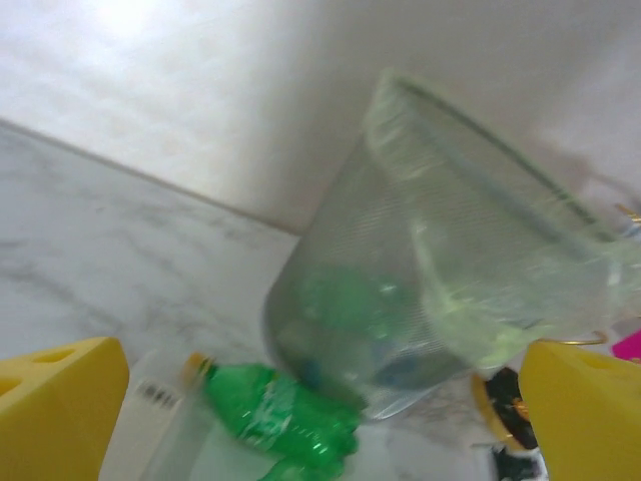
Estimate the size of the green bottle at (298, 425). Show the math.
Physical size ≈ 14.2 cm
Opposite edges: (200, 376), (352, 452)
Size in the image = √((352 - 200)² + (452 - 376)²) = 170 px
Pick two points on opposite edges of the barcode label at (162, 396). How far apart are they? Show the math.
Physical size ≈ 2.9 cm
Opposite edges: (138, 384), (176, 403)
Size in the image = √((176 - 138)² + (403 - 384)²) = 42 px
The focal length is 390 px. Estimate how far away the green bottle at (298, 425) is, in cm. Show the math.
Distance from the camera = focal length × physical size / size in the image = 390 × 14.2 / 170 = 32.6 cm
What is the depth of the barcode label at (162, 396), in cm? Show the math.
Distance from the camera = focal length × physical size / size in the image = 390 × 2.9 / 42 = 26.9 cm
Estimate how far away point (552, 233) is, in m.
0.24
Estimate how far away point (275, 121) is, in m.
0.50
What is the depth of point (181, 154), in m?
0.52
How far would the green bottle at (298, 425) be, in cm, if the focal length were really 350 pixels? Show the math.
Distance from the camera = focal length × physical size / size in the image = 350 × 14.2 / 170 = 29.2 cm
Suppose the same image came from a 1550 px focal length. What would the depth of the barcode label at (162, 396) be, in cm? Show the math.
Distance from the camera = focal length × physical size / size in the image = 1550 × 2.9 / 42 = 107.0 cm
